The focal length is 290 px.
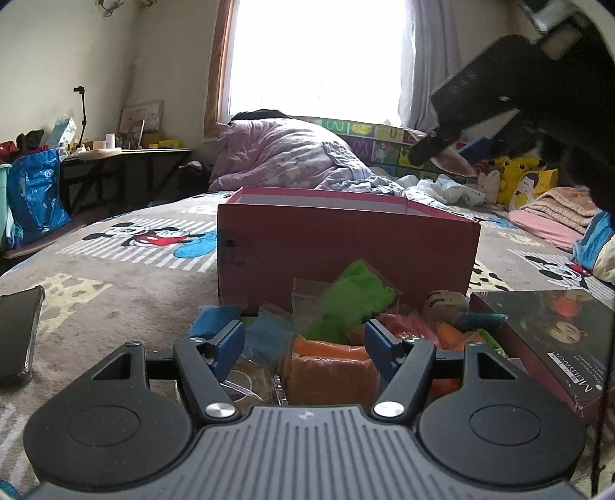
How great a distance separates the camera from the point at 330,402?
0.165 m

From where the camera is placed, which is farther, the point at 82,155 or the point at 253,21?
the point at 253,21

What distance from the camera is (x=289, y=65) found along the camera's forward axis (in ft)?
5.264

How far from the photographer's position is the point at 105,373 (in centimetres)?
6.7

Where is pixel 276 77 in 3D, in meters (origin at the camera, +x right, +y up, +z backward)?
(-0.186, 1.185, -1.637)

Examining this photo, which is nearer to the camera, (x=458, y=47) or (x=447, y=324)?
(x=447, y=324)

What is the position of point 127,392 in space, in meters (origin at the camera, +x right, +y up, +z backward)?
(-0.047, -0.036, -0.059)

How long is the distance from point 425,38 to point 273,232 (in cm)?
191.5

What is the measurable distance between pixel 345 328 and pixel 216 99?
1.909 meters

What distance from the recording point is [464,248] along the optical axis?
0.906 ft

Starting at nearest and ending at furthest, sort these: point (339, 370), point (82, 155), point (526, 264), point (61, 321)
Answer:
point (339, 370), point (61, 321), point (526, 264), point (82, 155)

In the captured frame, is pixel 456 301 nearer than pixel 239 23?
Yes

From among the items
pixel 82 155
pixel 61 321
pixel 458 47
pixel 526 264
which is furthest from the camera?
pixel 458 47

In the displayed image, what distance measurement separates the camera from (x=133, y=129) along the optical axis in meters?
1.631

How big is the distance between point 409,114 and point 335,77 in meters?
0.529

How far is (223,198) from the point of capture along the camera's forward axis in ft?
3.288

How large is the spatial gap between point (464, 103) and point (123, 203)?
2.239m

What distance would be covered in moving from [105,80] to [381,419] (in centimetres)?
225.6

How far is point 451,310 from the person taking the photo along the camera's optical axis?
249 mm

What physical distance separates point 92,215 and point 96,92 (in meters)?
0.846

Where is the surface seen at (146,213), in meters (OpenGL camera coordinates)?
(-0.458, 0.123, -0.736)

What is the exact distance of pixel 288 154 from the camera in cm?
123.6

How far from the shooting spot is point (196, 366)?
78mm
